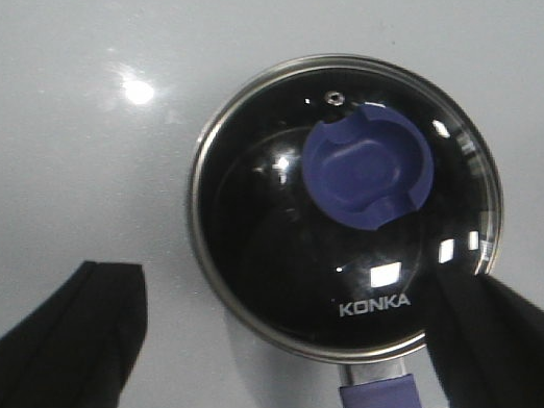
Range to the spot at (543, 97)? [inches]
15.8 in

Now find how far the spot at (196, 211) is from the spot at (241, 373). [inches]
4.9 in

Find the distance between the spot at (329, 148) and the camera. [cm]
23.6 cm

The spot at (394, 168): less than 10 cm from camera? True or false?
False

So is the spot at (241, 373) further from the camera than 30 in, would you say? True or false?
False

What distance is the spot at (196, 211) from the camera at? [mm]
271 mm

